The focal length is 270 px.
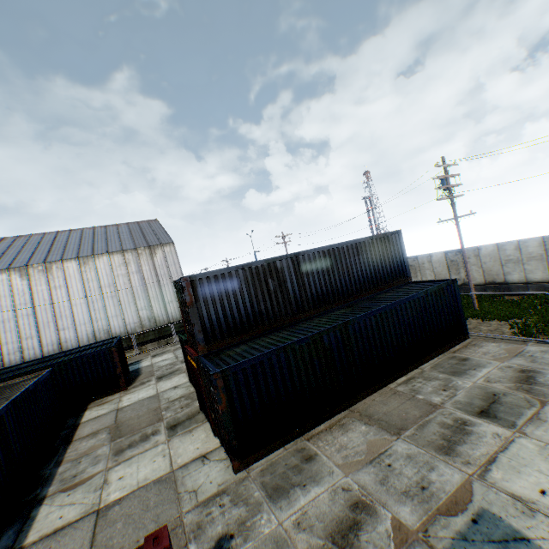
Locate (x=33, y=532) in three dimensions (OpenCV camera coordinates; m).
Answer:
(-6.65, 7.10, 7.56)

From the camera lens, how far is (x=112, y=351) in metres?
17.6

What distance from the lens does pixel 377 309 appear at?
10.9 m

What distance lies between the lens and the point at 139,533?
6730 millimetres

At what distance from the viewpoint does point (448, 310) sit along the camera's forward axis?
12922 mm

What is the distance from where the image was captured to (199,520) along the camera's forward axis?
6.69 metres

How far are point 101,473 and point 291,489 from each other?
7.01 m

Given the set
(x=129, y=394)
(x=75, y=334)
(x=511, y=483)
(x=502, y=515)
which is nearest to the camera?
(x=502, y=515)

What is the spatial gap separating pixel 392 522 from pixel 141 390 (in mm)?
15693

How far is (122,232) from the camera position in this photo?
3803cm

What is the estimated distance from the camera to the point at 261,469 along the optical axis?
311 inches

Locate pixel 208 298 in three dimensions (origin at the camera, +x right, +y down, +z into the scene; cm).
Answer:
(-252, 94, 1055)

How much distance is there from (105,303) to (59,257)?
23.3ft

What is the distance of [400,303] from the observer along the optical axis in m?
11.5

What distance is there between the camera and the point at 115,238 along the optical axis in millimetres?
35375

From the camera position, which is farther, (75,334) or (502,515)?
(75,334)

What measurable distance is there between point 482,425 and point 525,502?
2.43m

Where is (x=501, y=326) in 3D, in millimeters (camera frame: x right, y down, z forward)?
(11856, 2712, 14344)

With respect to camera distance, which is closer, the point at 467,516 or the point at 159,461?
the point at 467,516

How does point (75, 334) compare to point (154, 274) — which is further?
point (154, 274)

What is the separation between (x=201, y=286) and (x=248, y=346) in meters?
2.89

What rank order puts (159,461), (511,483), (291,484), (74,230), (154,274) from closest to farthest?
(511,483), (291,484), (159,461), (154,274), (74,230)

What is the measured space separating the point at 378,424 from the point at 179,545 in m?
6.12
